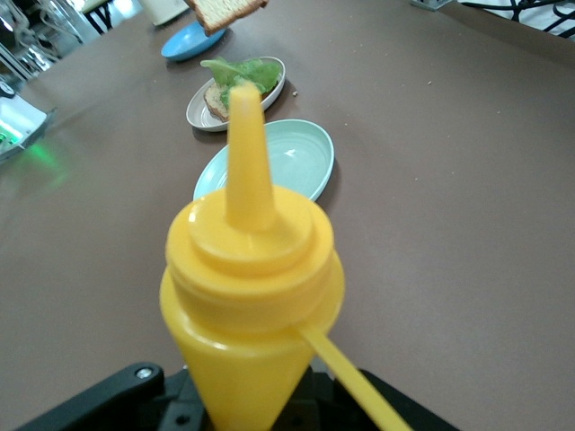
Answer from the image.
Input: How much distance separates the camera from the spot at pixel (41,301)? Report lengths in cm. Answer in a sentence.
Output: The spot at pixel (41,301) appears at a camera distance of 50.6 cm.
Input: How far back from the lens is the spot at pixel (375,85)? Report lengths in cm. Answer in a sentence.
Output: The spot at pixel (375,85) lies at roughly 51.6 cm from the camera.
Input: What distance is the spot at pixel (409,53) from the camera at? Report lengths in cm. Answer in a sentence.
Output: Measured from the camera, the spot at pixel (409,53) is 53.5 cm away.
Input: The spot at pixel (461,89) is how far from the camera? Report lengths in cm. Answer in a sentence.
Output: Relative to the camera, the spot at pixel (461,89) sits at a depth of 44.2 cm.
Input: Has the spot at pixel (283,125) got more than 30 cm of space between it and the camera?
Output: yep
